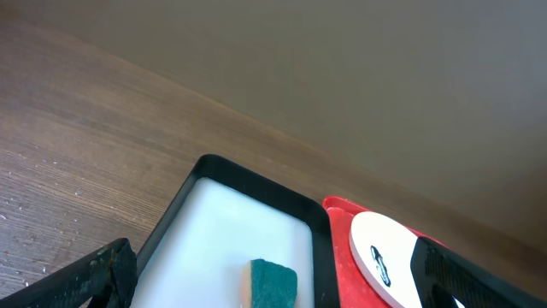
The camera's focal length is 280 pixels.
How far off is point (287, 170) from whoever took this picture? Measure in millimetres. Around 497 mm.
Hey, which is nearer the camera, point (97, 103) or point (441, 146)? Point (97, 103).
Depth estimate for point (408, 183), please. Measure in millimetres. Around 694 mm.
